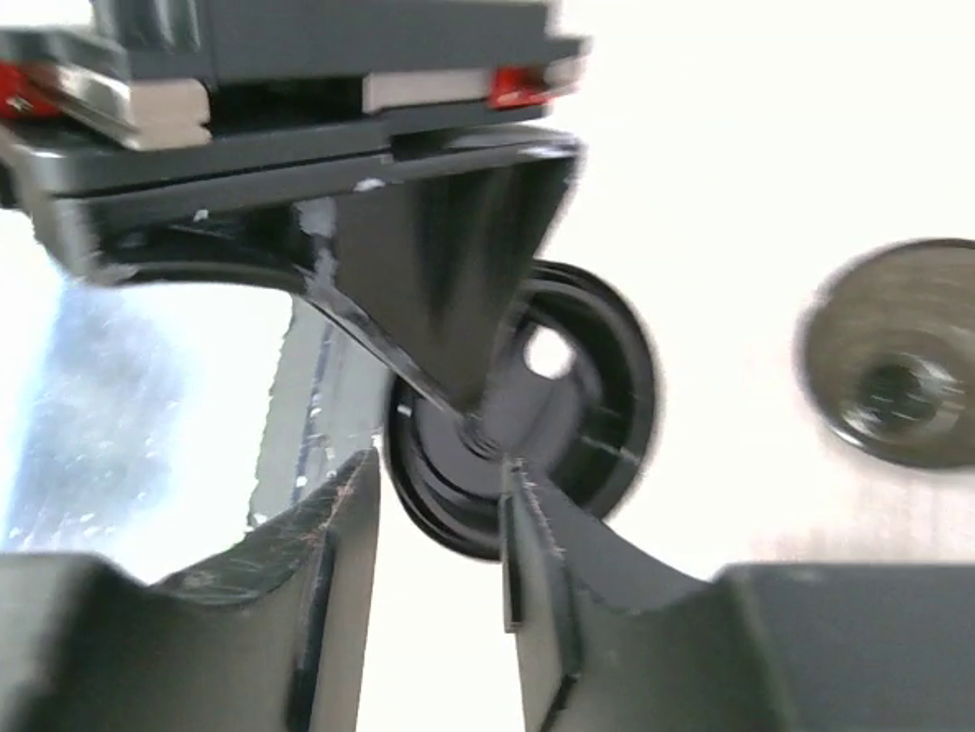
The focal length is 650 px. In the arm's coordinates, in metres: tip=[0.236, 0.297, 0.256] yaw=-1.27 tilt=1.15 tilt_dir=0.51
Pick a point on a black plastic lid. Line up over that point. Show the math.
Black plastic lid: at (578, 419)
Where the gripper would land: (497, 484)
Error right in the image ≈ 0.020 m
Error up in the image ≈ 0.019 m
Image right, in the arm's axes = (cos(yaw), sin(yaw)) = (cos(-1.27), sin(-1.27)) = (0.296, -0.955)
Image up, in the arm's axes = (-sin(yaw), cos(yaw)) = (0.955, 0.296)
Move = error right · image right + error up · image up = 0.020 · (0.296, -0.955) + 0.019 · (0.955, 0.296) = (0.024, -0.013) m
New position = tip + move = (0.236, 0.297) + (0.024, -0.013) = (0.260, 0.284) m
Distance to move = √(0.024² + (-0.013)²) = 0.027 m
Lined up before the move (within 0.02 m)? 0.027 ≥ 0.02, so no
